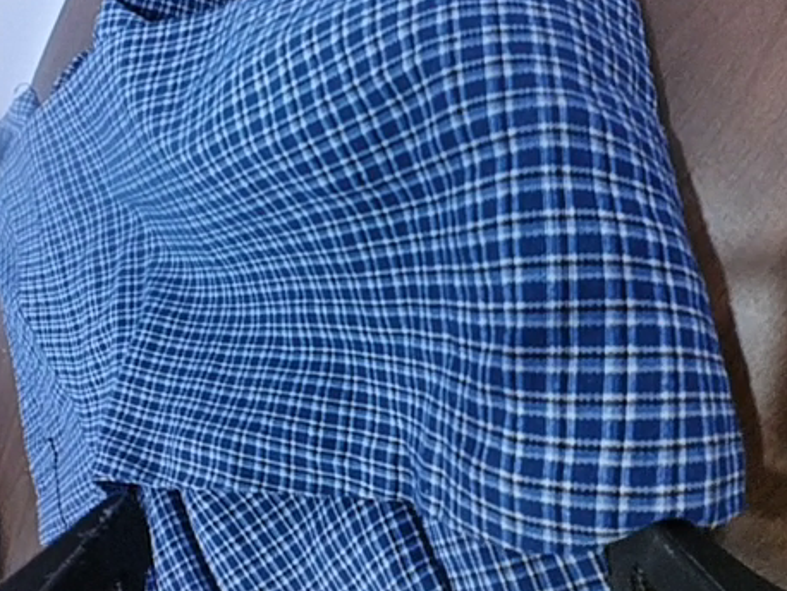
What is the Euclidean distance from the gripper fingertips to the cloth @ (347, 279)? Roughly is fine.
0.08 metres, roughly.
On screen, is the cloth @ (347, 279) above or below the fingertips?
In the 2D image, the cloth @ (347, 279) is above the fingertips.
